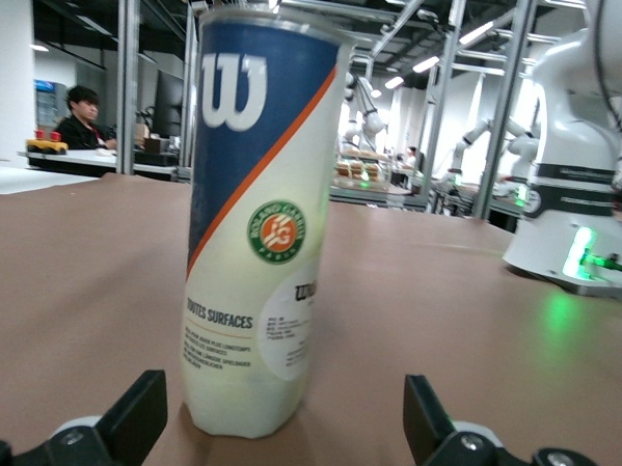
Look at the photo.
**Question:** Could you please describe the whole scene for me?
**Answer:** A Wilson tube with a blue, white and orange design stands upright on a brown surface, between two black gripper fingers at the bottom of the view. To the right is a white robot arm base with a glowing green light. Behind are metal frames, more white robot arms and a person in dark clothing at a desk.

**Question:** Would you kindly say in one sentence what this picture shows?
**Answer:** The picture shows a Wilson tube with a Roland Garros logo standing on a brown surface in front of a robot gripper, in a workspace with several white robot arms.

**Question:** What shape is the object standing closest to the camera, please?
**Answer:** A tall cylinder

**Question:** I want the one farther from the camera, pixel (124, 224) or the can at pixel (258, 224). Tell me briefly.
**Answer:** Pixel (124, 224) is the farther one.

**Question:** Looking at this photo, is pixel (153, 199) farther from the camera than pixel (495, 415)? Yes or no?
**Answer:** yes

